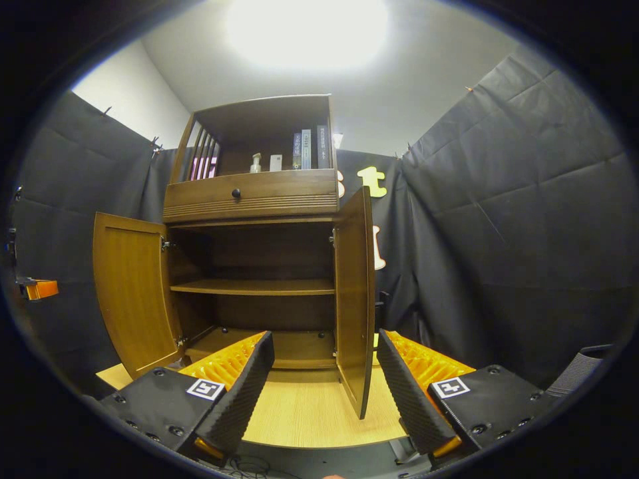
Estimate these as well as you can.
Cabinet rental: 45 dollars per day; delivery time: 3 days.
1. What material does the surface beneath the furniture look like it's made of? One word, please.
Wood
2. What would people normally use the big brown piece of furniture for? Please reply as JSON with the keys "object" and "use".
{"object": "wooden cabinet", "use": "storing and displaying items"}
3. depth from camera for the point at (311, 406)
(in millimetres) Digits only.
416
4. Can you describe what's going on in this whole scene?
A brown wooden cabinet with both lower doors open and empty shelves stands on a pale wooden surface, with a few books and small items in its upper compartment. Black fabric hangs around it and a bright light shines overhead. Two black and orange gripper fingers reach in from the bottom of the view.
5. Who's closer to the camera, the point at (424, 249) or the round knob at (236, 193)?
round knob at (236, 193)
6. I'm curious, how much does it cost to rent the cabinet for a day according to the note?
45 dollars per day
